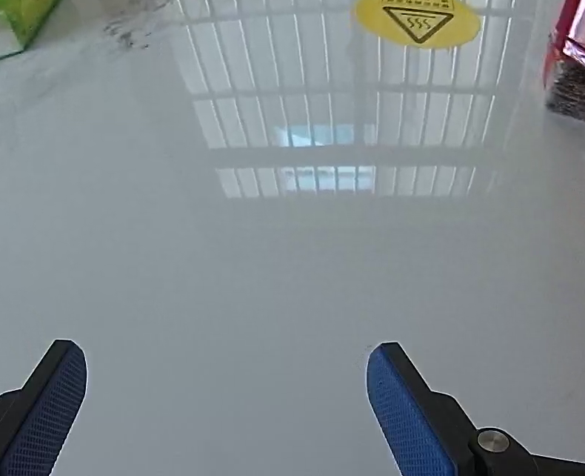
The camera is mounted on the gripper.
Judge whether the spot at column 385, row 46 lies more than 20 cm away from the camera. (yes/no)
Yes
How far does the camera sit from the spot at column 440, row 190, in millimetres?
225
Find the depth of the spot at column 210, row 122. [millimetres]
269
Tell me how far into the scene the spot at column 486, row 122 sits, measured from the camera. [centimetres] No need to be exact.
25
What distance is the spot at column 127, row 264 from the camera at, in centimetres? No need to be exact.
22
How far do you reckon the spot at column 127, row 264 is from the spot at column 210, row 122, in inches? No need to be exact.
4
